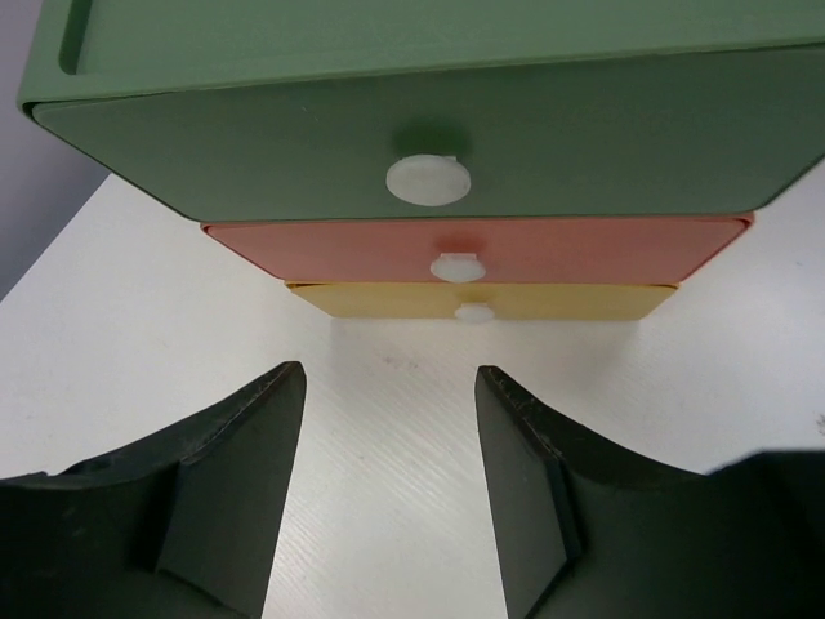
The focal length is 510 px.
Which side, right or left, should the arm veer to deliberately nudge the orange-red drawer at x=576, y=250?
right
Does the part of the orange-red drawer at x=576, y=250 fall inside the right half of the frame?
yes
